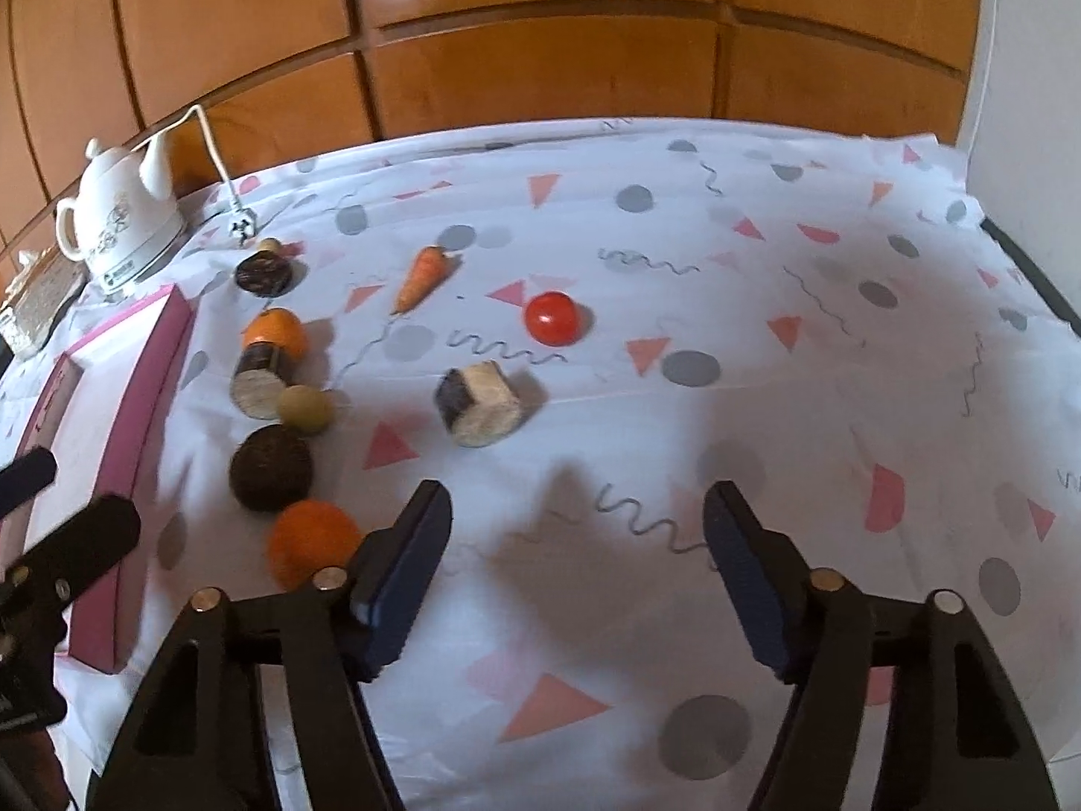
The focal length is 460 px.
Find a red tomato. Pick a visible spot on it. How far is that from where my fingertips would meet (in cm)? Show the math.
Where the fingertips would meet: at (579, 488), depth ~ 12.9 cm
Red tomato: at (550, 317), depth ~ 23.7 cm
Ahead = object depth - fingertip depth = 23.7 - 12.9 = 10.8 cm
Right of the fingertips ~ -1.4 cm
Down from the fingertips ~ -6.0 cm
Straight-line distance = sqrt(ahead**2 + right**2 + down**2) = sqrt(10.8**2 + (-1.4)**2 + (-6.0)**2) = 12.4 cm
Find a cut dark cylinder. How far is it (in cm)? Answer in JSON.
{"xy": [260, 374], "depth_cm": 19.4}
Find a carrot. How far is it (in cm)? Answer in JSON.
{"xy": [421, 274], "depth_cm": 28.2}
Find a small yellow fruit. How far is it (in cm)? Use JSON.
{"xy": [307, 408], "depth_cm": 19.6}
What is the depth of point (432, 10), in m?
0.354
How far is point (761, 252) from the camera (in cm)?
30.7
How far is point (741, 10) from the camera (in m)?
0.359
